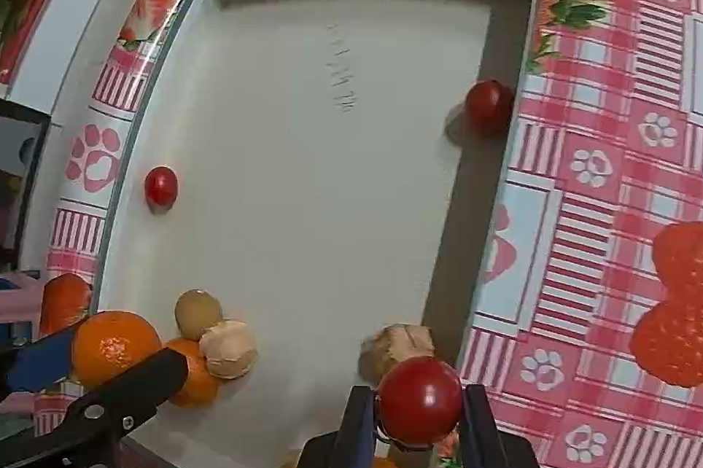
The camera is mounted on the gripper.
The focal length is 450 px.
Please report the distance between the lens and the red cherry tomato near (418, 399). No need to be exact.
Depth: 11 cm.

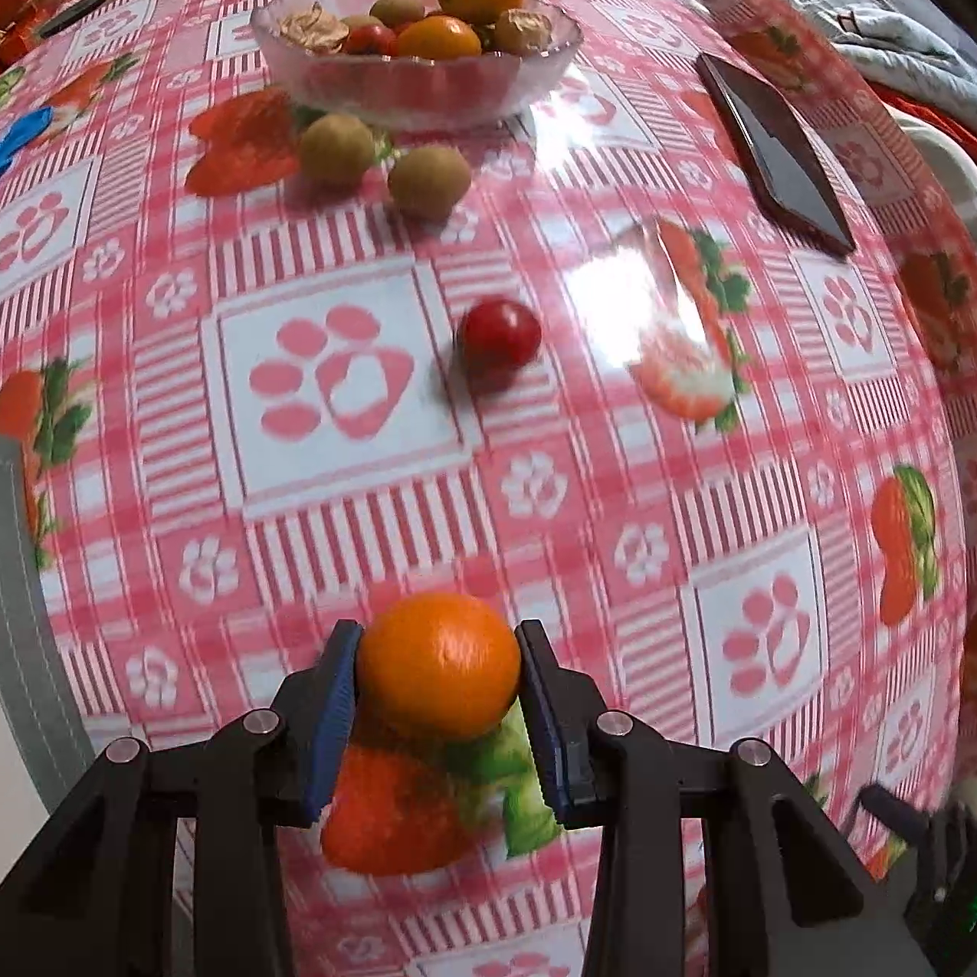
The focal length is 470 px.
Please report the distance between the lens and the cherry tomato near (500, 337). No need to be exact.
Depth: 12 cm.

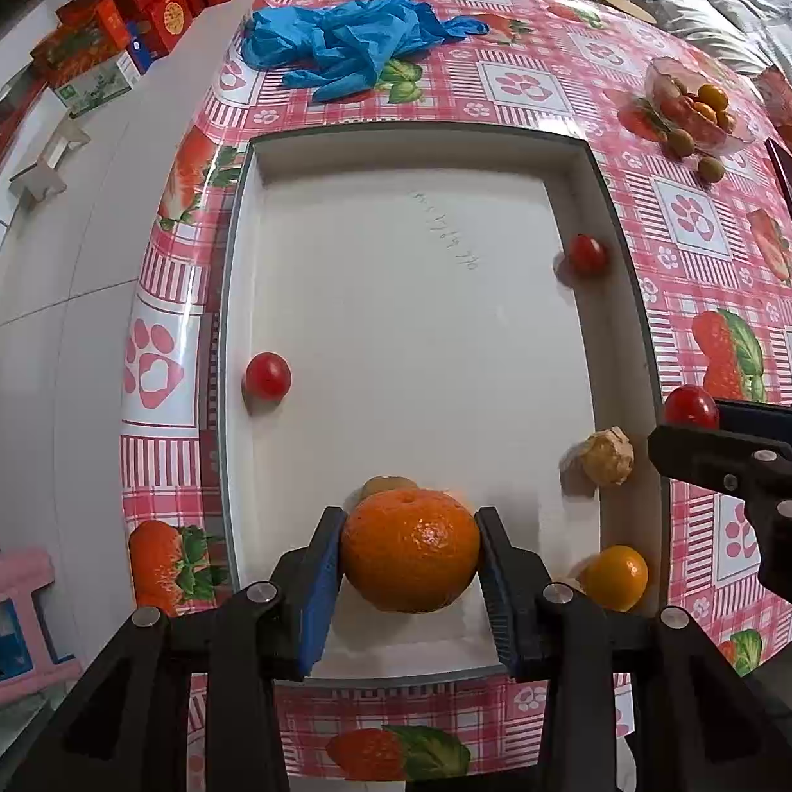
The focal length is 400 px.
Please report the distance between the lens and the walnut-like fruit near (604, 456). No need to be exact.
Depth: 18 cm.

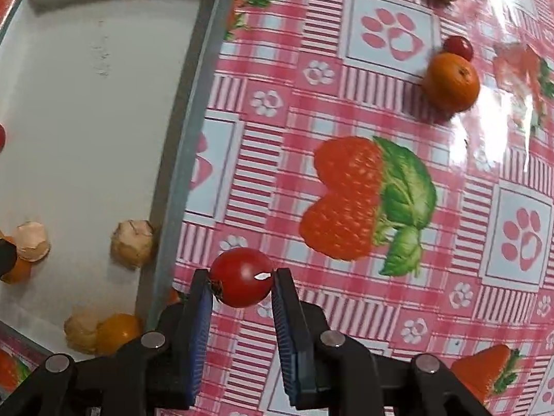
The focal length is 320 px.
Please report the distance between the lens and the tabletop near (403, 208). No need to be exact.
Depth: 18 cm.

